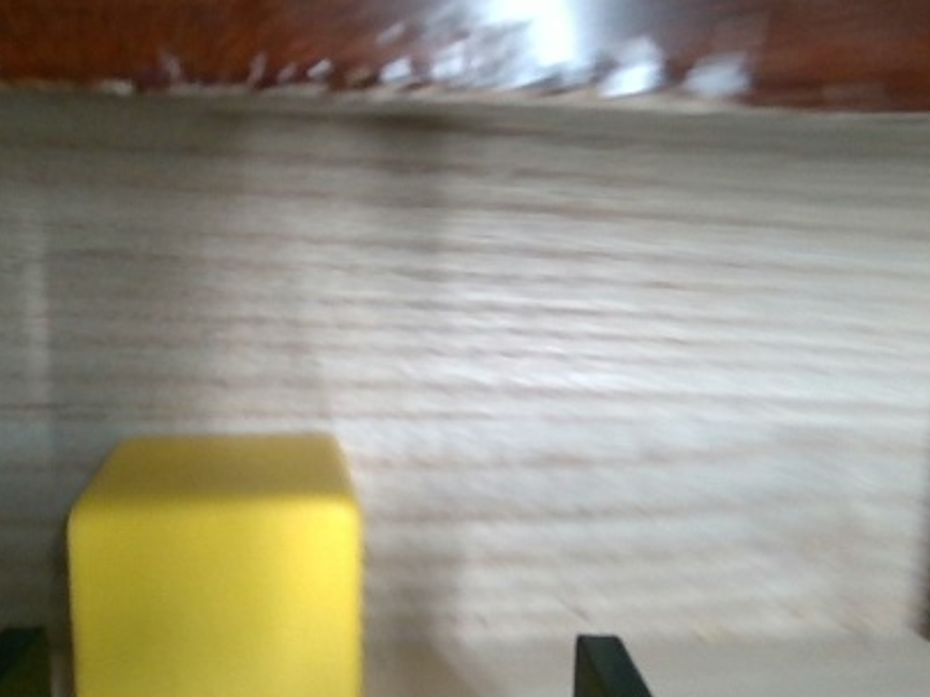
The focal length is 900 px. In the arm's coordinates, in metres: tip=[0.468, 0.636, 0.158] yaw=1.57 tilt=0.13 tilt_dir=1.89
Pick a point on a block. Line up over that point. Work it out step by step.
Block: at (215, 605)
Spot straight below the gripper: (320, 656)
Gap right in the image ≈ -0.018 m
Gap up in the image ≈ 0.014 m
Image right, in the arm's axes = (cos(yaw), sin(yaw)) = (cos(1.57), sin(1.57)) = (0.001, 1.000)
Image up, in the arm's axes = (-sin(yaw), cos(yaw)) = (-1.000, 0.001)
Move = gap right × image right + gap up × image up = -0.018 × (0.001, 1.000) + 0.014 × (-1.000, 0.001) = (-0.014, -0.018) m
Target = tip + move = (0.468, 0.636) + (-0.014, -0.018) = (0.454, 0.618) m
Distance to move = √((-0.014)² + (-0.018)²) = 0.023 m
Lined up already (within 0.02 m)? 0.023 ≥ 0.02, so no
